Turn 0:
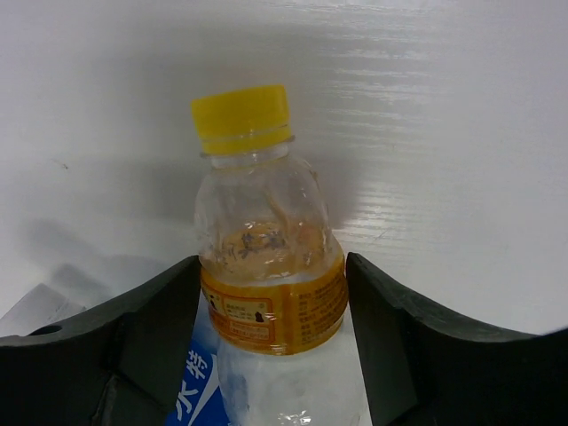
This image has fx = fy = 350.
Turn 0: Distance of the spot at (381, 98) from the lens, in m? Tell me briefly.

It's about 0.14 m away.

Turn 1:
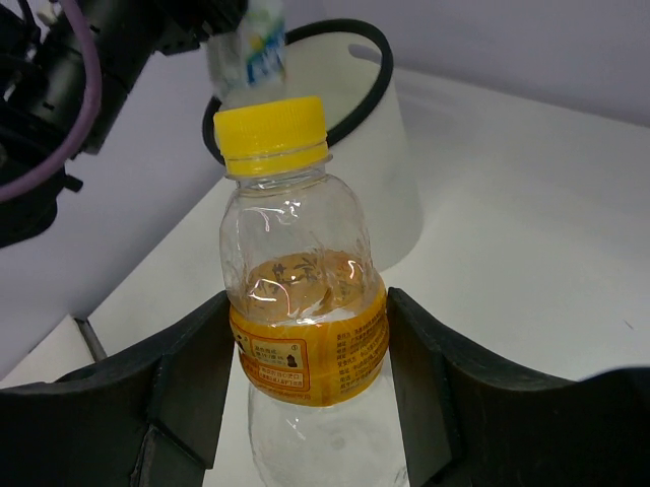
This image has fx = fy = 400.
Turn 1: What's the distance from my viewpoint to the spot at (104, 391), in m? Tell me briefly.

Looks like 0.06 m.

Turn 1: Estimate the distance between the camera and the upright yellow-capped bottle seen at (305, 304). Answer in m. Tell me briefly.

Roughly 0.11 m from the viewpoint.

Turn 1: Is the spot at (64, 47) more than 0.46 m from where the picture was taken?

no

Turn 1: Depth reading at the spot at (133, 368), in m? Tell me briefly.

0.08 m or so.

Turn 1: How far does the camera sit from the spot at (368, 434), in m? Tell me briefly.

0.14 m or so.

